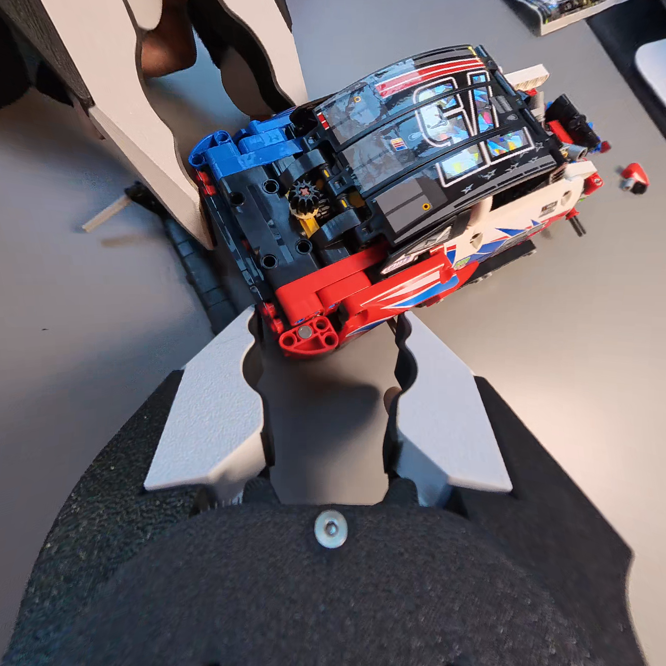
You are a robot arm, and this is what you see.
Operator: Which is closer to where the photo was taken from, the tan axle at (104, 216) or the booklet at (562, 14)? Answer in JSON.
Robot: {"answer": "tan axle"}
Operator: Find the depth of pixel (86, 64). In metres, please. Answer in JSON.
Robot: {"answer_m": 0.099}
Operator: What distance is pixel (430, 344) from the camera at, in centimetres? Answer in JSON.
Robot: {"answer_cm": 10.4}
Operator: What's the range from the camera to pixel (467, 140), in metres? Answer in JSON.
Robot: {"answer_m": 0.116}
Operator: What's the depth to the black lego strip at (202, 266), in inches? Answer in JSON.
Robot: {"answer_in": 6.1}
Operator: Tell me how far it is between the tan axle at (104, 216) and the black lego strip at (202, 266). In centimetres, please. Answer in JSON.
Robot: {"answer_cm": 5.9}
